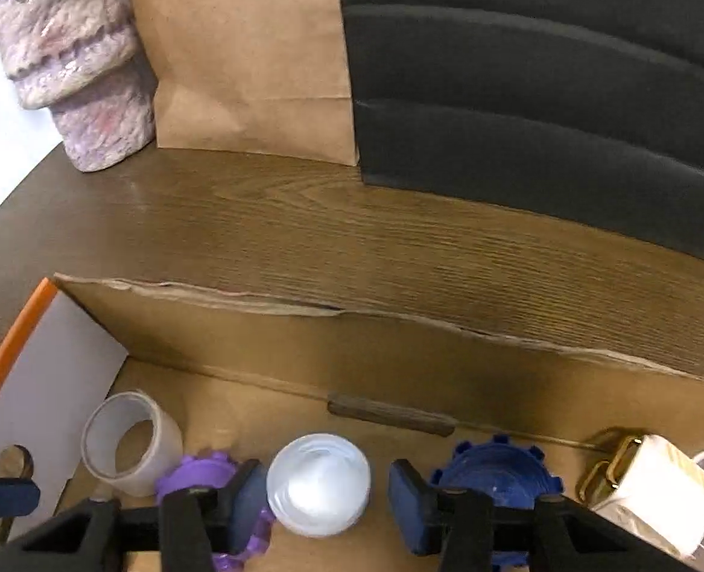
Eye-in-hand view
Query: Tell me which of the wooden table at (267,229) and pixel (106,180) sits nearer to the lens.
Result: The wooden table at (267,229)
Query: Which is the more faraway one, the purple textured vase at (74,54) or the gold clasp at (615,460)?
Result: The purple textured vase
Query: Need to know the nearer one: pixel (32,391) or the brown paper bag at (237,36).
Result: Pixel (32,391)
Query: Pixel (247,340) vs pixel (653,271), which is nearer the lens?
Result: Pixel (247,340)
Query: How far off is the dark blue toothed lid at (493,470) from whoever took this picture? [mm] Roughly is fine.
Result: 156 mm
